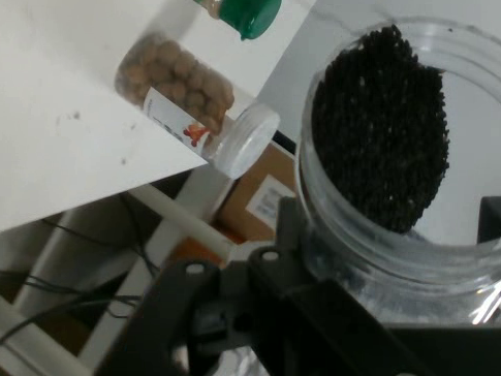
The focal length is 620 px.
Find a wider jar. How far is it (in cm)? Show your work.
Position in the image: (217, 121)
Opposite edges: (126, 55), (261, 151)
Apparent size = sqrt((261 - 126)^2 + (151 - 55)^2) = 166 px
True size ≈ 12.9 cm
Depth = focal length * true size / apparent size = 620 * 12.9 / 166 = 48.2 cm
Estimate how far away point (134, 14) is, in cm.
45.8
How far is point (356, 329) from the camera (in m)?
0.106
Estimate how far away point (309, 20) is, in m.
1.022
